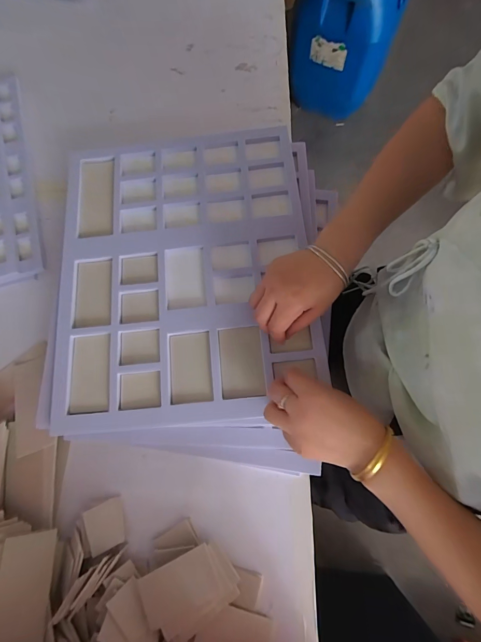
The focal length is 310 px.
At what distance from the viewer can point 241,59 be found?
0.62m

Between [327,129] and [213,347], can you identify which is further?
[327,129]

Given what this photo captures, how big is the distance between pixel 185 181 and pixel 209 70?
0.32 m

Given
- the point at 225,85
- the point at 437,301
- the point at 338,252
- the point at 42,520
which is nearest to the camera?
the point at 437,301

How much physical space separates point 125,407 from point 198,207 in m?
0.30

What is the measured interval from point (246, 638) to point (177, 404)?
29.1cm

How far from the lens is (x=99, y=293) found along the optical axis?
0.44 meters

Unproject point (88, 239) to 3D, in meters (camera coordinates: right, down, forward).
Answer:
(-0.220, -0.118, 0.455)

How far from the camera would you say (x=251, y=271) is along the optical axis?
0.43 m

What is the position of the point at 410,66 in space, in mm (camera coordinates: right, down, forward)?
(835, -1251, 1544)

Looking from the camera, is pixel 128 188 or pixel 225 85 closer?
pixel 128 188

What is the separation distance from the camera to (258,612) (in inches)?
15.17

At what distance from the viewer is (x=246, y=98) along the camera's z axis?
600 mm

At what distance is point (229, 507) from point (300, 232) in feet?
1.28

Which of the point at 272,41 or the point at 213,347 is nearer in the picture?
the point at 213,347

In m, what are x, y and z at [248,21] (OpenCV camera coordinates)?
(0.015, -0.610, 0.639)

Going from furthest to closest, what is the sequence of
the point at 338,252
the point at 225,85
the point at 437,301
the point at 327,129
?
1. the point at 327,129
2. the point at 225,85
3. the point at 338,252
4. the point at 437,301

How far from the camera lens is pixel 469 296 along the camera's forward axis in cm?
22.3

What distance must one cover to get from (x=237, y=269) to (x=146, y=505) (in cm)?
34.3

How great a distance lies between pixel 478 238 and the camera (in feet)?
0.73

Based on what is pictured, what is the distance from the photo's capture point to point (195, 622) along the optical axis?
0.36m

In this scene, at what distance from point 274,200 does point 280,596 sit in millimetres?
526

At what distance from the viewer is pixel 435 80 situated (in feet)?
5.23
